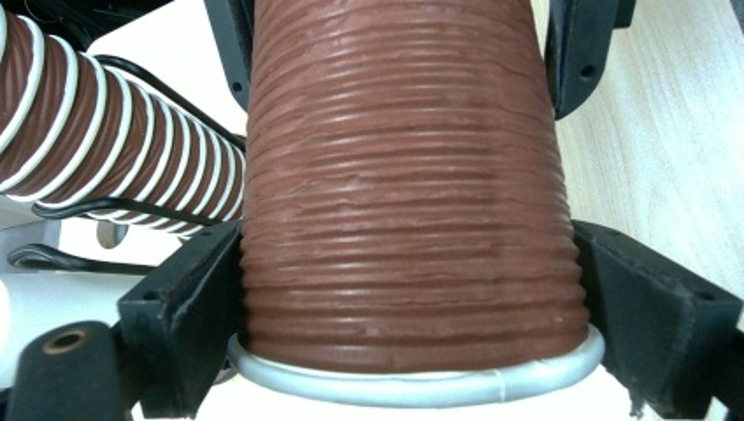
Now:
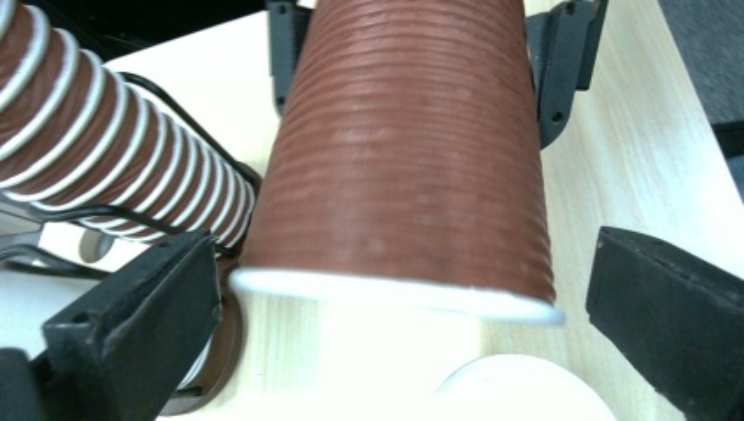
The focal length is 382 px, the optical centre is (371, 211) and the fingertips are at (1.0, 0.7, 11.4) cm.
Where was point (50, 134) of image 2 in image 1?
[32, 132]
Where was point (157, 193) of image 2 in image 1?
[155, 180]
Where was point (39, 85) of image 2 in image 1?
[10, 82]
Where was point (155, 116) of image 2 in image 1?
[141, 100]
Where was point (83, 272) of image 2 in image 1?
[94, 267]
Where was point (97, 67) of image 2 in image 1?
[69, 54]
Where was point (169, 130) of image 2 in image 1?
[157, 113]
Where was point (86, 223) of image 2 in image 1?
[93, 215]
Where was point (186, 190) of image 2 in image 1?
[185, 173]
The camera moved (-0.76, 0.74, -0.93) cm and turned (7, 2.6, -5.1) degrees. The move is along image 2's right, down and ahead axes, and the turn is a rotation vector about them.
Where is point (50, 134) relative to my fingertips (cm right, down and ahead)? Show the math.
In image 1: (32, 132)
Lens distortion: small
With the camera's turn undone = (32, 132) rotated by (-7, -2.6, 5.1) degrees = (15, 146)
Parallax in x = 15 - 50 = -35 px
Pixels from centre = 15 - 371 = -356 px
Depth = (focal length × move right - pixels from centre × move ahead) / parallax = (382 × (-0.76) - (-356) × (-0.93)) / (-35) = (-290.32 - 331.08) / (-35) = -621.4 / (-35) = 17.8 cm
Right of the camera ≈ -15.2 cm
Down from the camera ≈ -3.6 cm
From the fingertips = (right, down, depth) - fingertips = (-15.2, -3.6, 17.8) - (1.0, 0.7, 11.4) = (-16.2, -4.3, 6.4) cm
Would closing now pinch that exact spot? no
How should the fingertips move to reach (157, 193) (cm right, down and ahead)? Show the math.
In image 1: (155, 180)
Lens distortion: small
With the camera's turn undone = (155, 180) rotated by (-7, -2.6, 5.1) degrees = (134, 206)
Parallax in x = 134 - 157 = -23 px
Pixels from centre = 134 - 371 = -237 px
Depth = (focal length × move right - pixels from centre × move ahead) / parallax = (382 × (-0.76) - (-237) × (-0.93)) / (-23) = (-290.32 - 220.41) / (-23) = -510.73 / (-23) = 22.2 cm
Right of the camera ≈ -12.6 cm
Down from the camera ≈ -1.0 cm
From the fingertips = (right, down, depth) - fingertips = (-12.6, -1.0, 22.2) - (1.0, 0.7, 11.4) = (-13.6, -1.7, 10.8) cm
Would closing now pinch that exact spot? no
